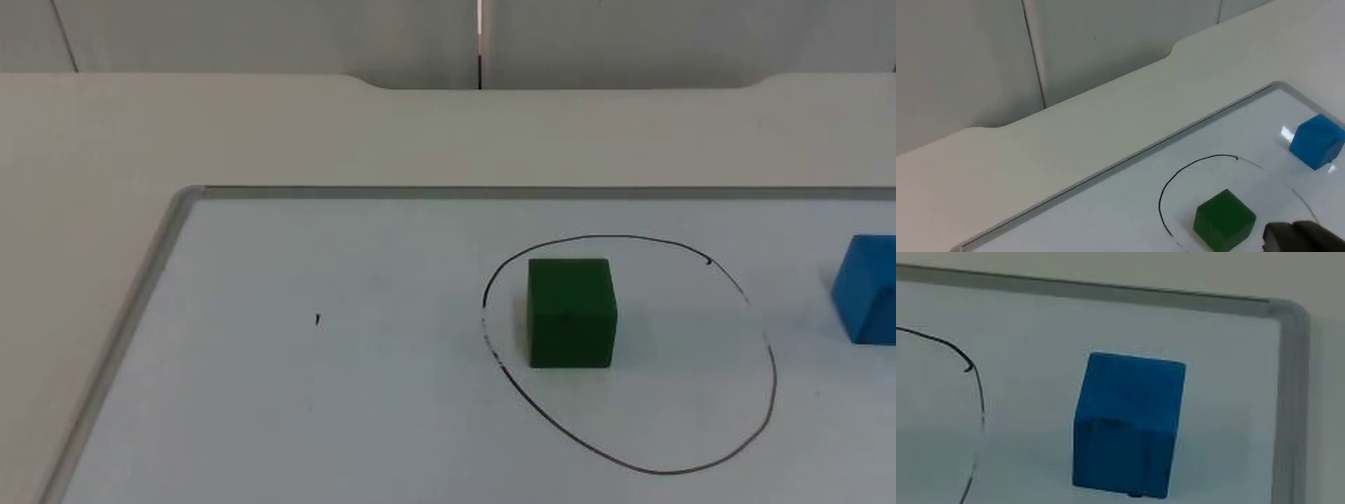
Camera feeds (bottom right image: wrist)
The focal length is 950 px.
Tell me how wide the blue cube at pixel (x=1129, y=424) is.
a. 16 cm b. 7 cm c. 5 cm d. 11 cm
c

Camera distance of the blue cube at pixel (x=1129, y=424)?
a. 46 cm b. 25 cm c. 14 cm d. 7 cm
a

